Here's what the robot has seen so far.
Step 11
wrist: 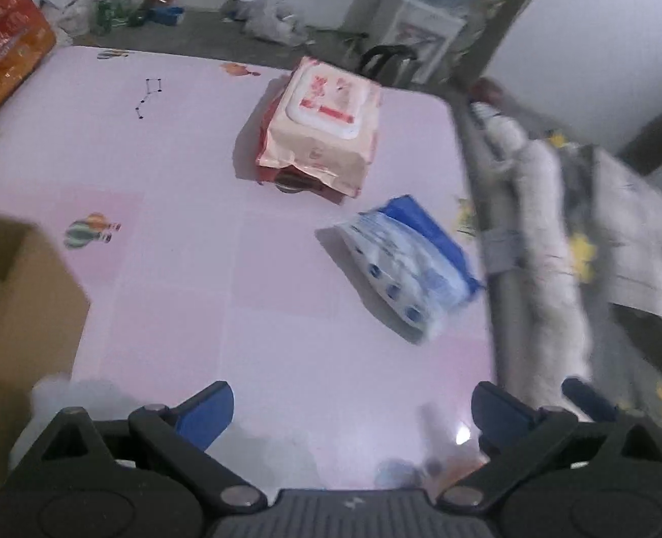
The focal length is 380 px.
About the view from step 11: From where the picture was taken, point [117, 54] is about 406 mm away.
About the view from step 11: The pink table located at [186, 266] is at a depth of 310 mm.
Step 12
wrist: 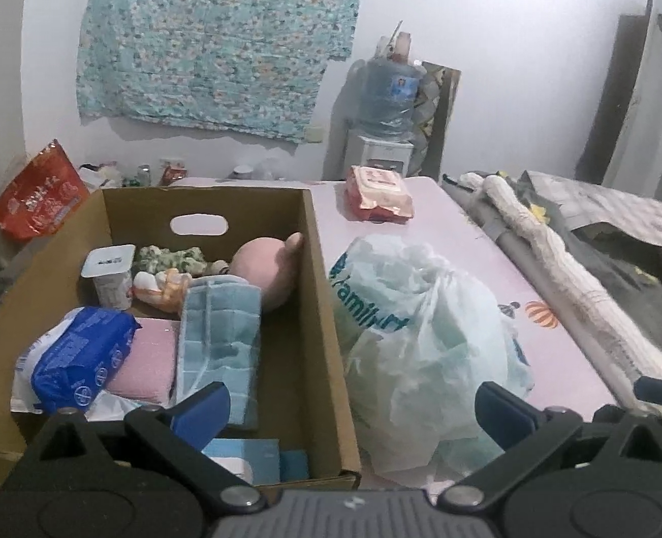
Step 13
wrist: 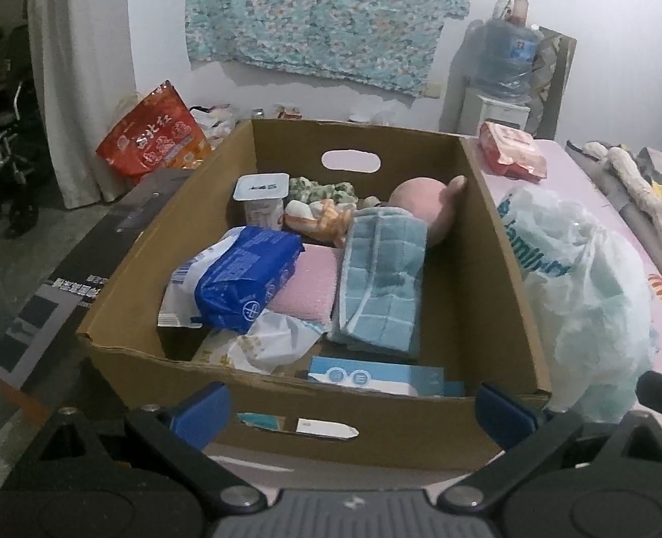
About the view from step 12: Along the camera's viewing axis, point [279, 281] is 399 mm out.
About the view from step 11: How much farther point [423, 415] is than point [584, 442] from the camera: 231 mm.
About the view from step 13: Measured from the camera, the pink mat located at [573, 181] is 659 mm away.
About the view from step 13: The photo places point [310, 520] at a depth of 52 mm.
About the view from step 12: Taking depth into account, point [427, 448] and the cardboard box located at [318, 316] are 130 mm apart.
